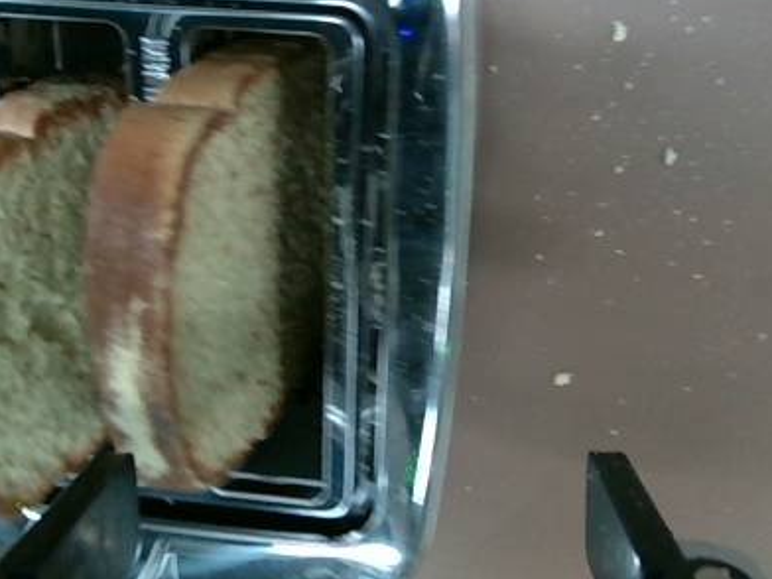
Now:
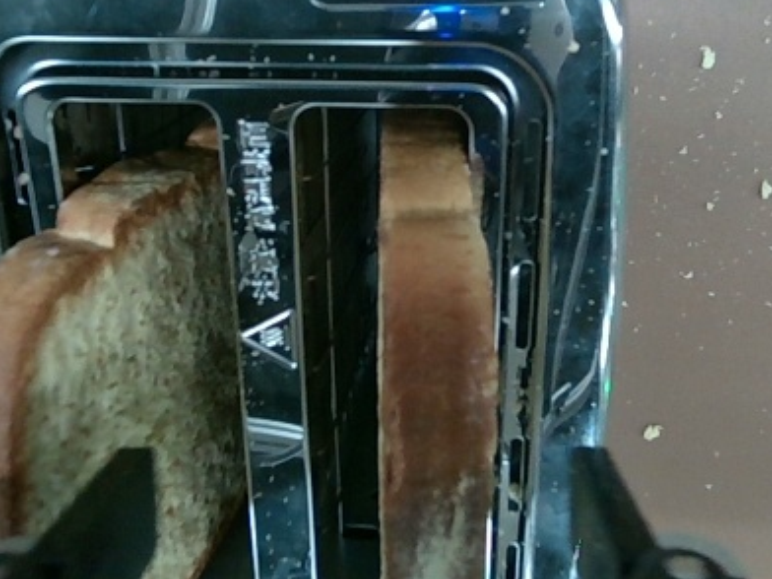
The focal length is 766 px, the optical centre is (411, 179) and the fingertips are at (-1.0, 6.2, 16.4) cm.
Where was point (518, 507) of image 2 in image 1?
[378, 389]
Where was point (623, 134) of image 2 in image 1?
[472, 67]
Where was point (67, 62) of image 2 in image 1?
out of view
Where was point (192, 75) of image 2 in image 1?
out of view
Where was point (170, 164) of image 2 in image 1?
[94, 80]
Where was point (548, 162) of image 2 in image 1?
[393, 84]
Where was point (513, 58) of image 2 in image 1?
out of view
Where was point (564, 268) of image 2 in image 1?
[405, 175]
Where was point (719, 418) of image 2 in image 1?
[624, 368]
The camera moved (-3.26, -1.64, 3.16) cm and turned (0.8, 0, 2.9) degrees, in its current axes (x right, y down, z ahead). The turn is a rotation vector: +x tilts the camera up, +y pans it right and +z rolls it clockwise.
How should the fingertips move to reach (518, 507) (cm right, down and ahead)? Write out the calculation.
Match in image 1: (378, 389)
Lens distortion: small
With the camera's turn undone = (378, 389) rotated by (-0.8, 0, -2.9) degrees = (389, 402)
Disparity in x = 389 - 518 = -129 px
Pixels from centre = 389 - 411 = -22 px
Depth = (focal length × move right - pixels from centre × move ahead) / disparity = (766 × (-3.26) - (-22) × 3.16) / (-129) = (-2497.16 - (-69.52)) / (-129) = -2427.64 / (-129) = 18.8 cm
Right of the camera = (x - centre x) × depth / focal length = (518 - 411) × 18.8 / 766 = 2.6 cm
Down from the camera = (y - centre y) × depth / focal length = (507 - 179) × 18.8 / 766 = 8.1 cm
Offset = (right, down, depth) - fingertips = (2.6, 8.1, 18.8) - (-1.0, 6.2, 16.4) = (3.6, 1.9, 2.4) cm
Would the fingertips close on that exact spot? no
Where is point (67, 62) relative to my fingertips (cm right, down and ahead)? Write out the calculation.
Match in image 1: out of view, so can't triangulate
Estimated depth ≈ 15.3 cm
Right of the camera = (x - centre x) × depth / focal length = (67 - 411) × 15.3 / 766 = -6.9 cm
Down from the camera = (y - centre y) × depth / focal length = (62 - 179) × 15.3 / 766 = -2.3 cm
Offset = (right, down, depth) - fingertips = (-6.9, -2.3, 15.3) - (-1.0, 6.2, 16.4) = (-5.9, -8.5, -1.1) cm
Would the fingertips close on that exact spot? no
